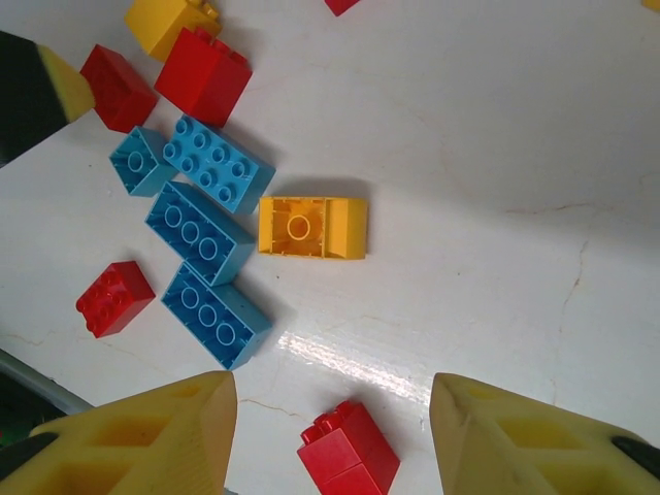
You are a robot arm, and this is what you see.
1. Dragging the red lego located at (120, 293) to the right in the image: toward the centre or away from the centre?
Toward the centre.
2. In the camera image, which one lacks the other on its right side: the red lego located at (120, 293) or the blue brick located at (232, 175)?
The blue brick.
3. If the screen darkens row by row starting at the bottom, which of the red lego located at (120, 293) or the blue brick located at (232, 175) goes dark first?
The red lego.
